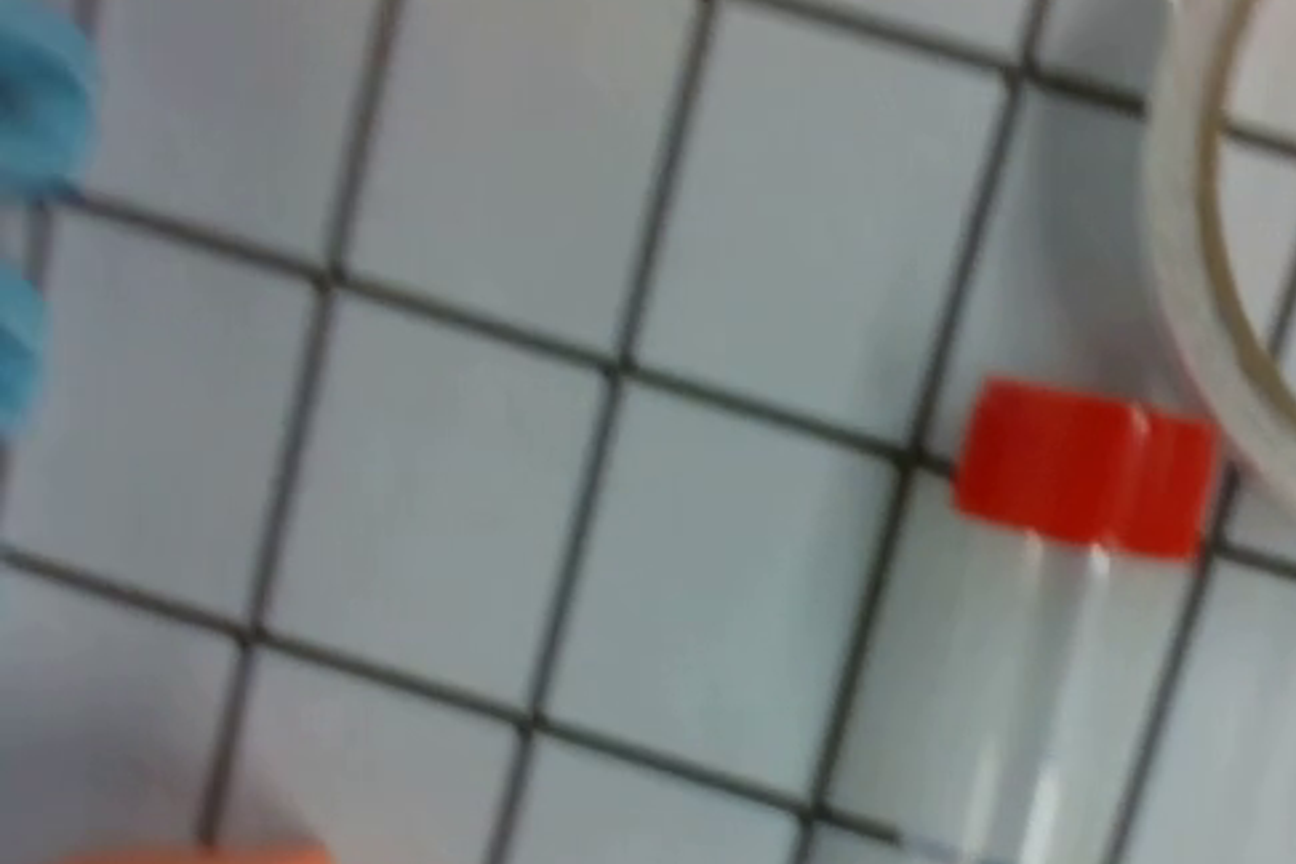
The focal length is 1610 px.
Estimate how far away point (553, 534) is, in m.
0.21
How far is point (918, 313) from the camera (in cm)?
20.3
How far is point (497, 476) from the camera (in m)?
0.21
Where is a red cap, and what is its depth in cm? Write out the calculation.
Pixel: (1070, 468)
Opposite edges: (964, 448), (1208, 492)
Size in pixels = √((1208 - 964)² + (492 - 448)²) = 248 px
Real size ≈ 2.8 cm
Depth = focal length · real size / size in pixels = 1610 · 2.8 / 248 = 18.2 cm
